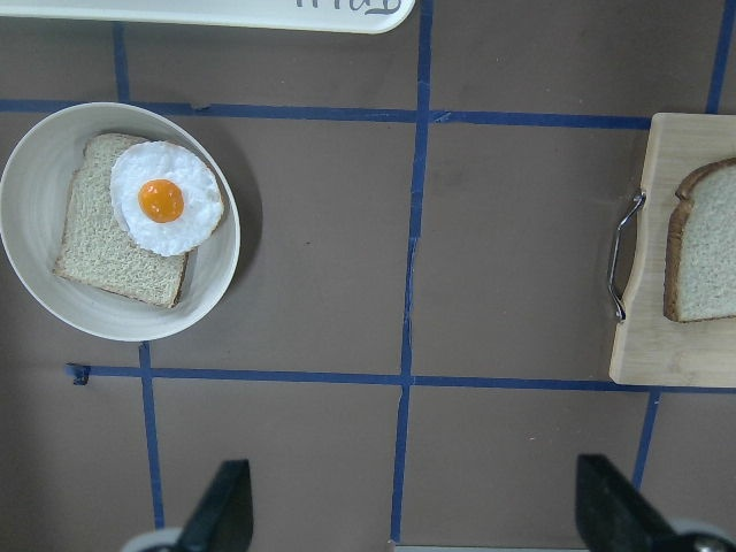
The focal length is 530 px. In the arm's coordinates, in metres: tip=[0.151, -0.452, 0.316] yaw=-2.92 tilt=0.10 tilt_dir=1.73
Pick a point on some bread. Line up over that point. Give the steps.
Bread: at (702, 232)
Going straight down, the gripper lands at: (386, 266)
Error right in the picture ≈ 0.256 m
Error up in the picture ≈ 0.028 m
Picture right, in the arm's axes = (cos(yaw), sin(yaw)) = (cos(-2.92), sin(-2.92)) = (-0.976, -0.220)
Picture up, in the arm's axes = (-sin(yaw), cos(yaw)) = (0.220, -0.976)
Move = error right × picture right + error up × picture up = 0.256 × (-0.976, -0.220) + 0.028 × (0.220, -0.976) = (-0.244, -0.084) m
Goal = tip + move = (0.151, -0.452) + (-0.244, -0.084) = (-0.093, -0.536) m
Length of the move = √((-0.244)² + (-0.084)²) = 0.258 m
Lined up to begin with (within 0.02 m)? 0.258 ≥ 0.02, so no
